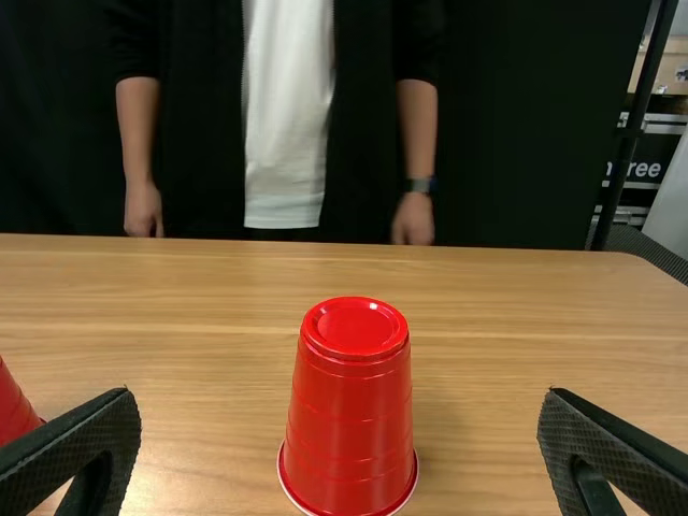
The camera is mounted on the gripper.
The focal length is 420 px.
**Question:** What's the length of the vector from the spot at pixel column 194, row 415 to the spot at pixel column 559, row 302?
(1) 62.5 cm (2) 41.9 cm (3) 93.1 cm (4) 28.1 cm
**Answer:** (2)

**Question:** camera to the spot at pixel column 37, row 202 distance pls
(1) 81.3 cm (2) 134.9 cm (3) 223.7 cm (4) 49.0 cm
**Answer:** (1)

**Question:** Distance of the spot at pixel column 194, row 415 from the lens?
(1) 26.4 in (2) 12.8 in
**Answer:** (2)

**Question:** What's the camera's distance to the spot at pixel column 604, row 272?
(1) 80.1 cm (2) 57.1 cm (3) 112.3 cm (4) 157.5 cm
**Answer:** (2)

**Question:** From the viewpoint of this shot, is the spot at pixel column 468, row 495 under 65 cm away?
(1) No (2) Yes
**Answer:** (2)

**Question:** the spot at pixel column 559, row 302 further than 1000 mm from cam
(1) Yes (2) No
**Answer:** (2)

